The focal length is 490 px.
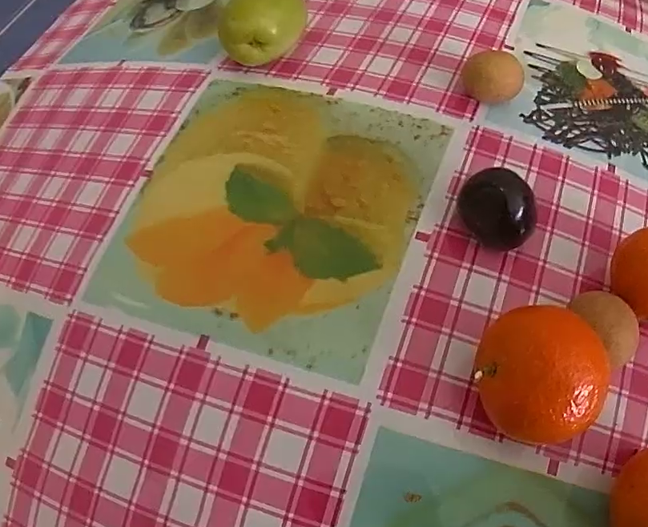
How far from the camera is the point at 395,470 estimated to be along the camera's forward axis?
134mm

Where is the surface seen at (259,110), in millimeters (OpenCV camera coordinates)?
(-29, -66, 204)

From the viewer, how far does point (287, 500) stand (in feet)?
0.439

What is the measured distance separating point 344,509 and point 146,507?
0.065 m

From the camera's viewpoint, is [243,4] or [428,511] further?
[243,4]

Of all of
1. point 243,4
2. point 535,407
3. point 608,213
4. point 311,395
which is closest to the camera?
point 535,407

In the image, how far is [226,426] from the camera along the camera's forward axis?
0.146m

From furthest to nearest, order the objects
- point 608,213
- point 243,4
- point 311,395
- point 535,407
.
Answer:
point 243,4, point 608,213, point 311,395, point 535,407

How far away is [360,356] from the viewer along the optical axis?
0.499 ft

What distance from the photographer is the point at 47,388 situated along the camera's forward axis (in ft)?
0.522

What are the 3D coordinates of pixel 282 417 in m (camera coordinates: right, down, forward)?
(-0.014, 0.046, 0.146)

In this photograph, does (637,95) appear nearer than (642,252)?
No

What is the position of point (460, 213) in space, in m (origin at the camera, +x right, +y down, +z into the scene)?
(0.045, -0.018, 0.163)

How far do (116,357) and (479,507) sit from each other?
0.430 ft

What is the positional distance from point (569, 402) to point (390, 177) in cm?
10.6

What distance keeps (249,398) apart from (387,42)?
171mm

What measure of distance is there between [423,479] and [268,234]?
3.88 inches

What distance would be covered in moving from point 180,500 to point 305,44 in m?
0.200

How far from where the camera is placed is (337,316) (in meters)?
0.159

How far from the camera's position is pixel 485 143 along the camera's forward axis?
18.8 cm

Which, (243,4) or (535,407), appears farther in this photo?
(243,4)

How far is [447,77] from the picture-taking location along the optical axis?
0.207 m

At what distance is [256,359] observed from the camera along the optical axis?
155 mm
